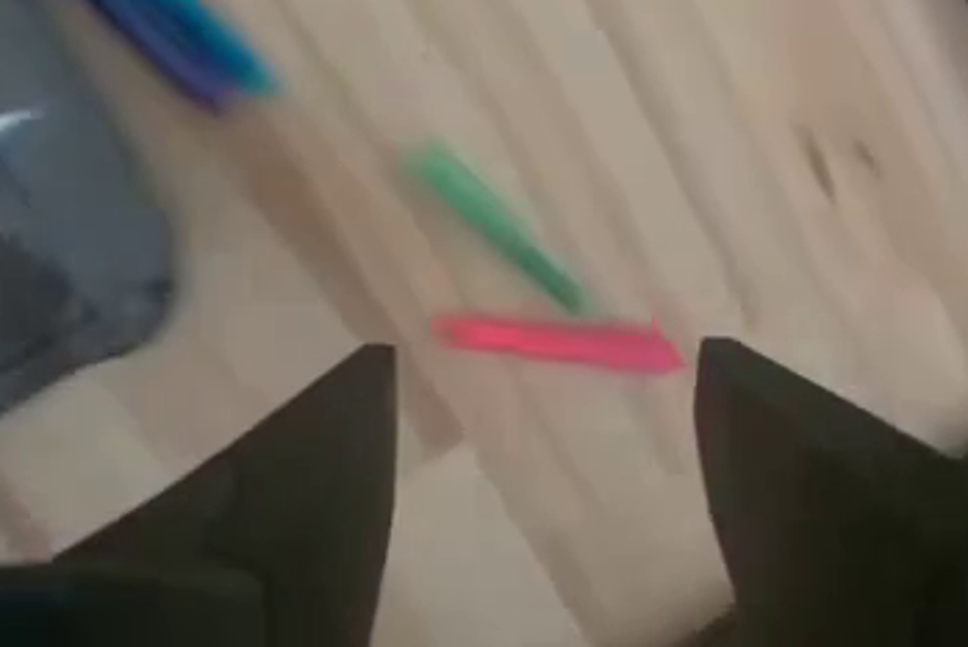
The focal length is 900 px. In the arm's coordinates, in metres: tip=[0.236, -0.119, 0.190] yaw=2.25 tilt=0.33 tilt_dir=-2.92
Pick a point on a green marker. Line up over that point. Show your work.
Green marker: at (434, 165)
Where the gripper would land: (409, 237)
Error right in the picture ~ 0.009 m
Error up in the picture ~ 0.027 m
Picture right, in the arm's axes = (cos(yaw), sin(yaw)) = (cos(2.25), sin(2.25)) = (-0.628, 0.778)
Picture up, in the arm's axes = (-sin(yaw), cos(yaw)) = (-0.778, -0.628)
Move = error right * picture right + error up * picture up = 0.009 * (-0.628, 0.778) + 0.027 * (-0.778, -0.628) = (-0.027, -0.010) m
Goal = tip + move = (0.236, -0.119) + (-0.027, -0.010) = (0.209, -0.129) m
Length of the move = sqrt((-0.027)**2 + (-0.010)**2) = 0.029 m
Lined up to begin with (within 0.02 m)? 0.029 >= 0.02, so no
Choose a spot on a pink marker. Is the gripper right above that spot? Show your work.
Pink marker: at (606, 345)
Where the gripper would land: (409, 237)
Error right in the picture ~ 0.073 m
Error up in the picture ~ -0.041 m
Picture right, in the arm's axes = (cos(yaw), sin(yaw)) = (cos(2.25), sin(2.25)) = (-0.628, 0.778)
Picture up, in the arm's axes = (-sin(yaw), cos(yaw)) = (-0.778, -0.628)
Move = error right * picture right + error up * picture up = 0.073 * (-0.628, 0.778) + (-0.041) * (-0.778, -0.628) = (-0.014, 0.083) m
Goal = tip + move = (0.236, -0.119) + (-0.014, 0.083) = (0.222, -0.036) m
Length of the move = sqrt((-0.014)**2 + 0.083**2) = 0.084 m
Lined up (within 0.02 m)? 0.084 >= 0.02, so no
